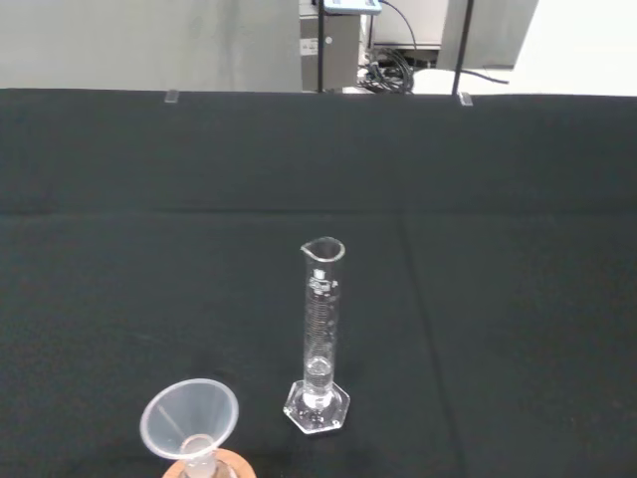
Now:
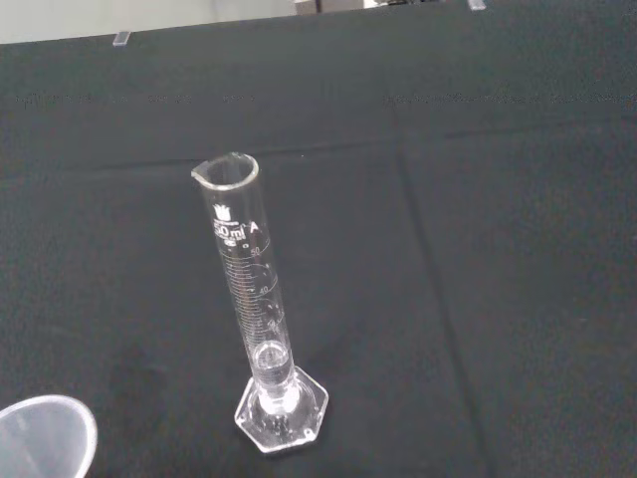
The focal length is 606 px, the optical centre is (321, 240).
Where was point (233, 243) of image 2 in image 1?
[320, 292]
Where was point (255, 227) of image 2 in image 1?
[336, 284]
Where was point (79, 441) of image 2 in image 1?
[220, 407]
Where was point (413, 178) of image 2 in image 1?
[412, 243]
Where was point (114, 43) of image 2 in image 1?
[166, 100]
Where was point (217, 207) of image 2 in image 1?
[316, 270]
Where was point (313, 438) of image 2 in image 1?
[339, 427]
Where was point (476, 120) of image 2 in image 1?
[461, 202]
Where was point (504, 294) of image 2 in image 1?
[475, 338]
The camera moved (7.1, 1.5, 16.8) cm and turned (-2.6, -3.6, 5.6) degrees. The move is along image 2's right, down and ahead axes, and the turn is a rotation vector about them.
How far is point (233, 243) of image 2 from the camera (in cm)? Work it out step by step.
Match in image 1: (320, 292)
Lens distortion: small
Corrected for the turn = (320, 292) rotated by (2.6, 3.6, -5.6) degrees = (362, 262)
Parallax in x = 362 − 233 = 129 px
Pixels from centre = 362 − 321 = 41 px
Depth = (focal length × move right − pixels from centre × move ahead) ÷ parallax = (606 × 7.1 − 41 × 16.8) ÷ 129 = (4302.6 − 688.8) ÷ 129 = 3613.8 ÷ 129 = 28.0 cm
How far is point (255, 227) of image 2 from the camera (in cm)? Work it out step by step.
Match in image 1: (336, 284)
Lens distortion: small
Corrected for the turn = (336, 284) rotated by (2.6, 3.6, -5.6) degrees = (377, 253)
Parallax in x = 377 − 255 = 122 px
Pixels from centre = 377 − 321 = 56 px
Depth = (focal length × move right − pixels from centre × move ahead) ÷ parallax = (606 × 7.1 − 56 × 16.8) ÷ 122 = (4302.6 − 940.8) ÷ 122 = 3361.8 ÷ 122 = 27.6 cm
